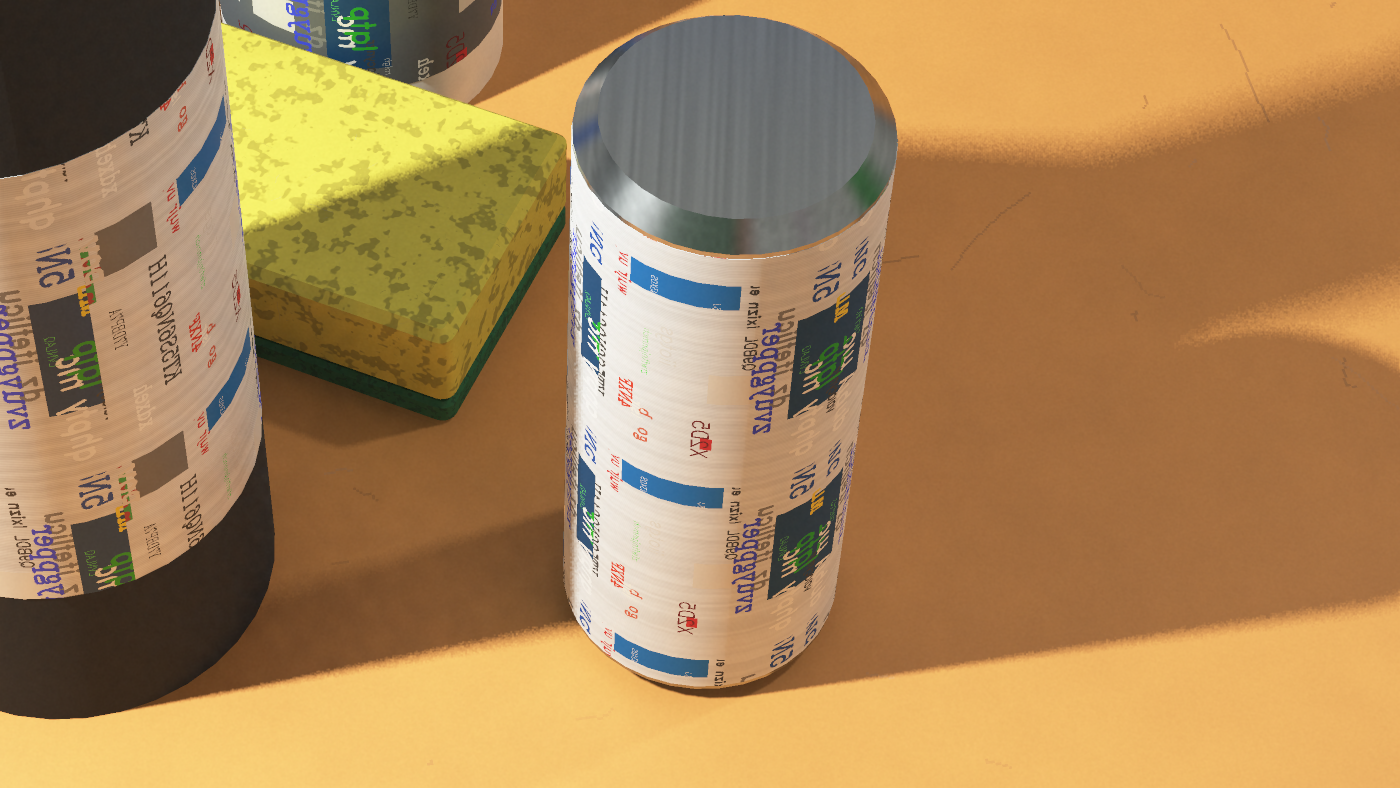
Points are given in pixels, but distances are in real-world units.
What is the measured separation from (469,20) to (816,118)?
0.589ft

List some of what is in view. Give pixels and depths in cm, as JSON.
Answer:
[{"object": "can", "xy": [718, 341], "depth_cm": 50.6}]

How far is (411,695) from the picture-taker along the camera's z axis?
589 millimetres

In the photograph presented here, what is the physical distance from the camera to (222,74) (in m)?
0.500

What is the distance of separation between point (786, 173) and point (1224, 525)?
0.553 feet

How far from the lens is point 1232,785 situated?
585 mm

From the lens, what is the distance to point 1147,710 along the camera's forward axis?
0.595 m

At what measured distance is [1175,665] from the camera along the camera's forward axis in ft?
1.972

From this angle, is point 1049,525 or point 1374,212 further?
point 1374,212

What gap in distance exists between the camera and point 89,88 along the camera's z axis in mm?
460

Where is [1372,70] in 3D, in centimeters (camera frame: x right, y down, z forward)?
(15.2, -7.3, 70.3)

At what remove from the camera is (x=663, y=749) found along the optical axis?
0.584 meters

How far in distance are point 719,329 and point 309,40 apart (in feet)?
0.605

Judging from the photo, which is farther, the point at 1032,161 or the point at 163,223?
the point at 1032,161

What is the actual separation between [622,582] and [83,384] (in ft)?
0.367

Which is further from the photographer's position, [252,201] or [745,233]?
[252,201]

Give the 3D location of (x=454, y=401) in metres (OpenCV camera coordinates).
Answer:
(-0.049, 0.002, 0.626)

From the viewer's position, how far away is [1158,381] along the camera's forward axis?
2.114 feet
